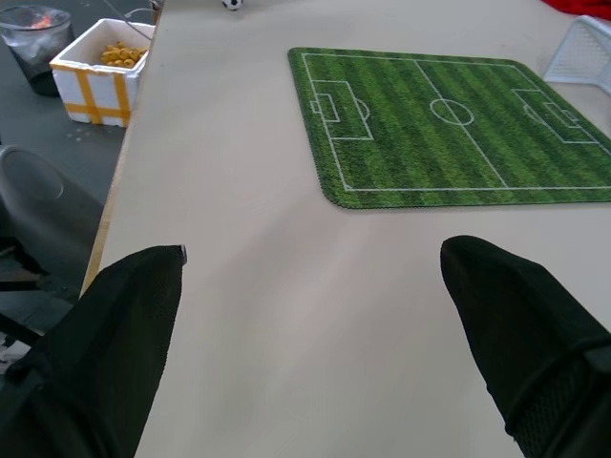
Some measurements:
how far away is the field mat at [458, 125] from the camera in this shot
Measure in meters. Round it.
0.27 m
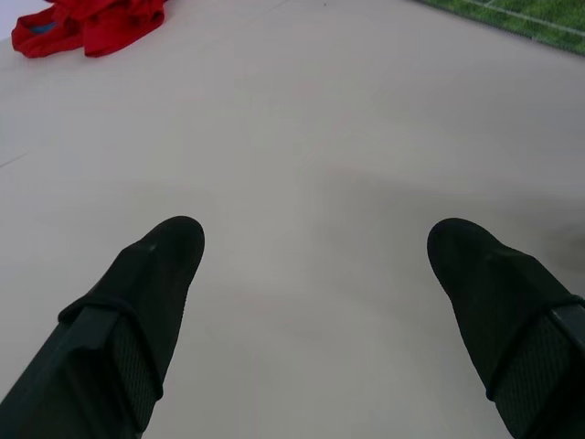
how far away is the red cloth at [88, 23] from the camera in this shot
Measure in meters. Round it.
0.45 m
